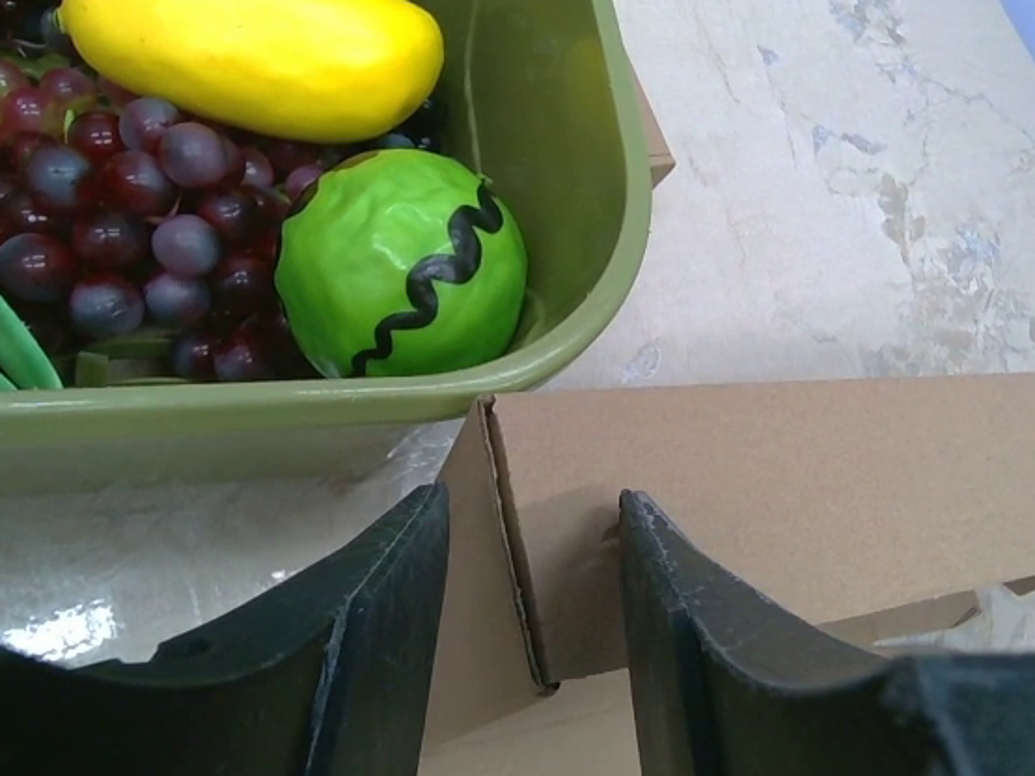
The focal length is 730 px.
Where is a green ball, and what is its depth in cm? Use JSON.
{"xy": [400, 278], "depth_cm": 21.2}
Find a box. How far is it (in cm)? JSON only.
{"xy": [864, 498], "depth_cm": 17.9}
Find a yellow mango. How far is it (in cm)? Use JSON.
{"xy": [226, 23], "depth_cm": 23.2}
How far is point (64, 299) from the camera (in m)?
0.225
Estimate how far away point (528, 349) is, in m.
0.178
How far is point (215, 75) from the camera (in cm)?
23.5
